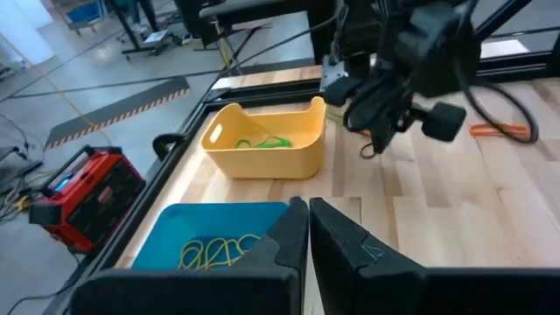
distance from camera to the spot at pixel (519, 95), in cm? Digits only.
50.3

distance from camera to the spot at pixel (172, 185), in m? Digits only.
0.533

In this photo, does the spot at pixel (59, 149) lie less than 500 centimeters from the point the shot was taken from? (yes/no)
yes

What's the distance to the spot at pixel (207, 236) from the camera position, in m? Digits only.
0.420

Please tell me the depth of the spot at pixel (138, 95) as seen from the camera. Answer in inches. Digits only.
123.4

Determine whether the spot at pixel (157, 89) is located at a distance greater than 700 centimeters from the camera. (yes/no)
no

